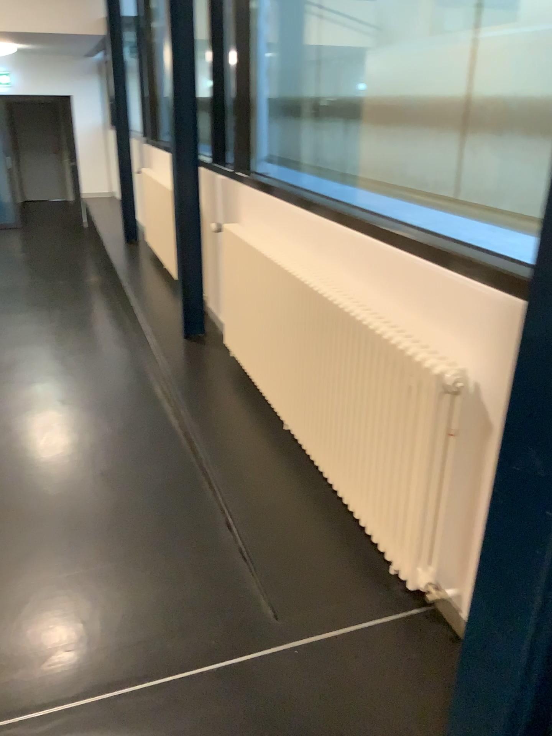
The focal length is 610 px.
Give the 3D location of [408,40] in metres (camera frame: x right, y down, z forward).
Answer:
(0.48, -1.15, 2.19)

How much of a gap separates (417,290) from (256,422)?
1404mm

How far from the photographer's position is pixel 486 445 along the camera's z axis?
163 cm

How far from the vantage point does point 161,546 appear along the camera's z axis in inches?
89.4

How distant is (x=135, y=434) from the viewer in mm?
3201

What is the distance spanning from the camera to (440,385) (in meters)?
1.65

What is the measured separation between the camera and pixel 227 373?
11.8 feet

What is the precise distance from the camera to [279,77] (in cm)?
350

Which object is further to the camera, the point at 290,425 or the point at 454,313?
the point at 290,425

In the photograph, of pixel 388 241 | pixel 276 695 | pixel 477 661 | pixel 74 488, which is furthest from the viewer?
pixel 74 488

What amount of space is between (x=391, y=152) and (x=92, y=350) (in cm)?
287

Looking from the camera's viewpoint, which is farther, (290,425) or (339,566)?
(290,425)

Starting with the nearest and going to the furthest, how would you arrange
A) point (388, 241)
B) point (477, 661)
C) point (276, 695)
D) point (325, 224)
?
point (477, 661) → point (276, 695) → point (388, 241) → point (325, 224)

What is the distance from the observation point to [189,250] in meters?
3.99

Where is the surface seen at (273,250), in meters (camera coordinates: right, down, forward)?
(-0.01, -0.52, 2.87)

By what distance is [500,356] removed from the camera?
156cm

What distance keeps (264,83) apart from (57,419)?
2.34 m

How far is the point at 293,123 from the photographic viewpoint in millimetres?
3254

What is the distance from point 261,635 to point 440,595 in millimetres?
565

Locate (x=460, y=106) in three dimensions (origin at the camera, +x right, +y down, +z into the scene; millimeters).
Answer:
(578, -792, 1905)

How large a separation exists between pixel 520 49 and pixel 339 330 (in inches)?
39.7

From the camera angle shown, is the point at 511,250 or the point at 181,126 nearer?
the point at 511,250

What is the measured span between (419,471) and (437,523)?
0.57 ft
